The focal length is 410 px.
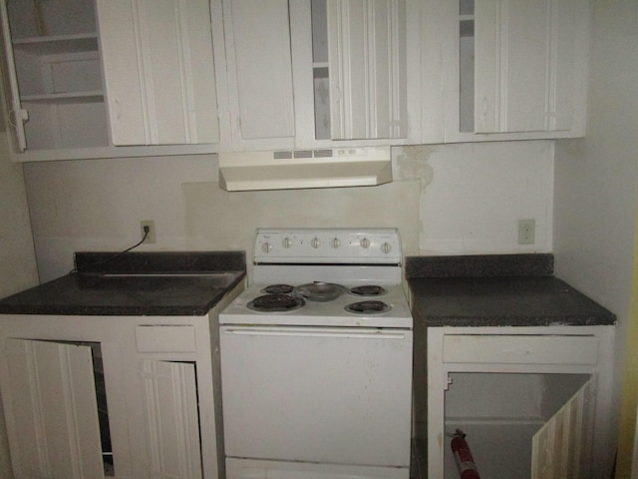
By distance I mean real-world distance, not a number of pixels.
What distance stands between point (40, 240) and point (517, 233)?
8.13 ft

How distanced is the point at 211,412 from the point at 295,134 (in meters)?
1.16

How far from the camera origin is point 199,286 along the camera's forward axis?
1858 millimetres

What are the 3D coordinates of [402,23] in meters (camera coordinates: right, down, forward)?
(0.32, -0.84, 1.61)

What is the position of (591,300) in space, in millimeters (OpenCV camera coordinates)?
(1012, 228, 1531)

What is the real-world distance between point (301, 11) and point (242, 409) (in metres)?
1.57

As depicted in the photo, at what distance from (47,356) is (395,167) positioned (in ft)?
5.58

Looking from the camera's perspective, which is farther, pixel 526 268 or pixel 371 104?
pixel 526 268

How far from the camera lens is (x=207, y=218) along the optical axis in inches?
83.9

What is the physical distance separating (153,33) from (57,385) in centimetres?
147

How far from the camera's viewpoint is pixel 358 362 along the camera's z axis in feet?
4.87

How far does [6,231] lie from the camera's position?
6.32 feet

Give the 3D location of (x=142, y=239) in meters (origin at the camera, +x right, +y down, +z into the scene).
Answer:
(-0.94, 0.00, 2.19)

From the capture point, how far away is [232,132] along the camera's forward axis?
68.2 inches

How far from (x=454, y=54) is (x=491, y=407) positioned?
65.6 inches

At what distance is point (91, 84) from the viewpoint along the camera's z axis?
206 cm

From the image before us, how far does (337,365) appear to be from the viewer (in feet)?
4.90

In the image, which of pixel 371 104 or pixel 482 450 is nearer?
pixel 371 104

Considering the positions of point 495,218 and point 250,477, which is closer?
point 250,477

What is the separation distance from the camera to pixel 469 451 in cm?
182

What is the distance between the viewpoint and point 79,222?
2.20m
